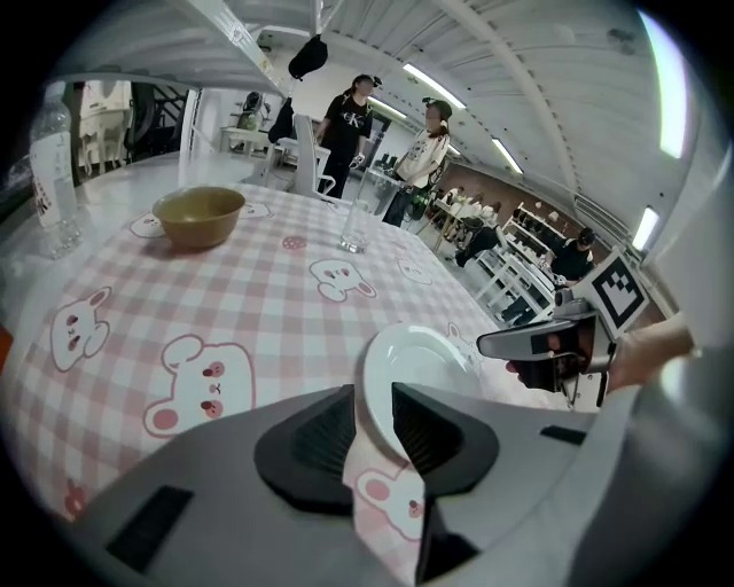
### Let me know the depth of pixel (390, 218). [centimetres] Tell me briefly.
Pixel (390, 218) sits 159.6 cm from the camera.

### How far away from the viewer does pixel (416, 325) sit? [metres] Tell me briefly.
The z-distance from the camera to pixel (416, 325) is 0.211 m.

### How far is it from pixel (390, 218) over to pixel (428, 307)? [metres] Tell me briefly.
A string stretched from pixel (390, 218) to pixel (428, 307) would measure 1.546 m.

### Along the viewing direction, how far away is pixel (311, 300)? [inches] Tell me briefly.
From where the picture was taken, pixel (311, 300) is about 7.2 in away.

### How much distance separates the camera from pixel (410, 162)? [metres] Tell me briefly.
Pixel (410, 162) appears at a camera distance of 1.371 m.

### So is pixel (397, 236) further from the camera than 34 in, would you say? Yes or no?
no

